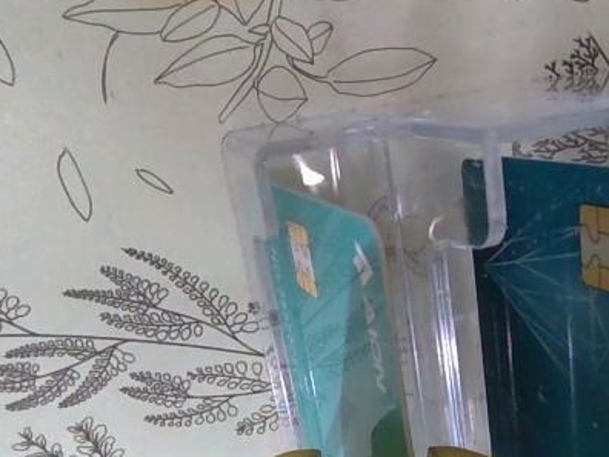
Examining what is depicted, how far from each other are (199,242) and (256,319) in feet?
0.063

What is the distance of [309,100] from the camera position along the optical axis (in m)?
0.112

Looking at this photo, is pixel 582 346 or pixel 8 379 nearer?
pixel 582 346

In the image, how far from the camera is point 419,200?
10.6 cm

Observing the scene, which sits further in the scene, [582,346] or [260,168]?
[260,168]

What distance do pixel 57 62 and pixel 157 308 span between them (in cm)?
4.7

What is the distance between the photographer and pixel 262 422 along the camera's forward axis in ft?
0.415

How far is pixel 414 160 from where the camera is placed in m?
0.106

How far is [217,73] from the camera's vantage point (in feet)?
0.359

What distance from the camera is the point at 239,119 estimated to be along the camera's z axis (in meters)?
0.112

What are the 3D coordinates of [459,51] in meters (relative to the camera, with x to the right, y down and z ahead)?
(0.029, -0.034, 0.112)

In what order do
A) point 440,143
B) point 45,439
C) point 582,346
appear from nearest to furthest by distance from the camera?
point 582,346, point 440,143, point 45,439

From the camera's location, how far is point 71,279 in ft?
0.380

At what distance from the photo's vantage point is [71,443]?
0.405ft

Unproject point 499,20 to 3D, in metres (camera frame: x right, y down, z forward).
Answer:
(0.037, -0.039, 0.112)

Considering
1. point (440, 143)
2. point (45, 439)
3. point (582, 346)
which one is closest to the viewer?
point (582, 346)

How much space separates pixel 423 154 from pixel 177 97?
4.5 centimetres

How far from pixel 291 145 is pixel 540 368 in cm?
6.0

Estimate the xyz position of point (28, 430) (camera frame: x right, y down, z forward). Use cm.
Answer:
(-5.4, 4.0, 12.2)

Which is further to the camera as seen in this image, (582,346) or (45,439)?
(45,439)

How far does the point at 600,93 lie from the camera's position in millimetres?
116

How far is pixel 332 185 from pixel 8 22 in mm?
60
